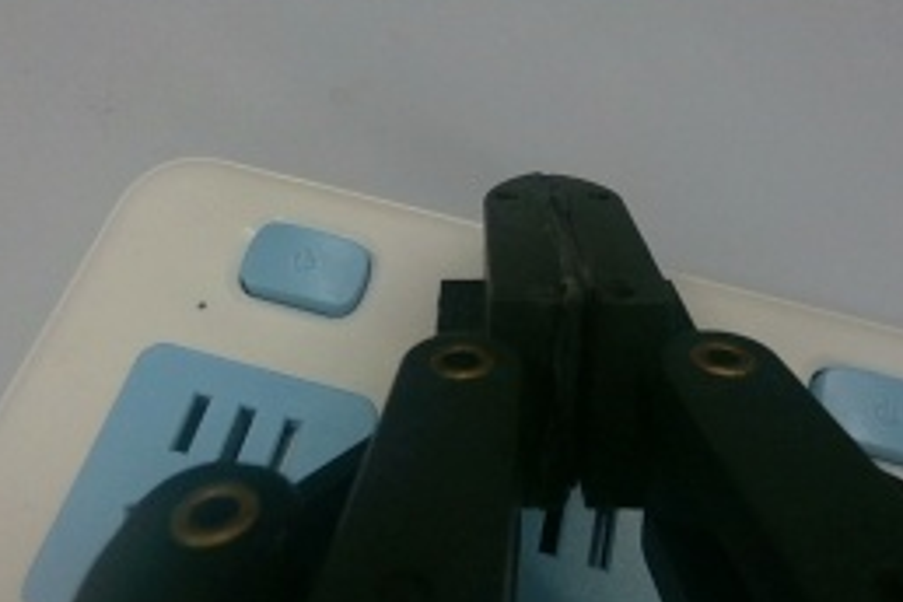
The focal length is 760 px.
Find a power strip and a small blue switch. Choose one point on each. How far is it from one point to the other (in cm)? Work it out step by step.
Power strip: pixel (155, 295), depth: about 10.9 cm
Small blue switch: pixel (306, 267), depth: about 11.0 cm
Gap in the image plane: about 2.2 cm
Depth gap = 11.0 - 10.9 = 0.1 cm
Straight-line distance = sqrt(gap in the image plane^2 + depth gap^2) = sqrt(2.2^2 + 0.1^2) = 2.2 cm
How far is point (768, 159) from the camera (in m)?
0.169
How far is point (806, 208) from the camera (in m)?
0.163
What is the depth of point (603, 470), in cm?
7.6
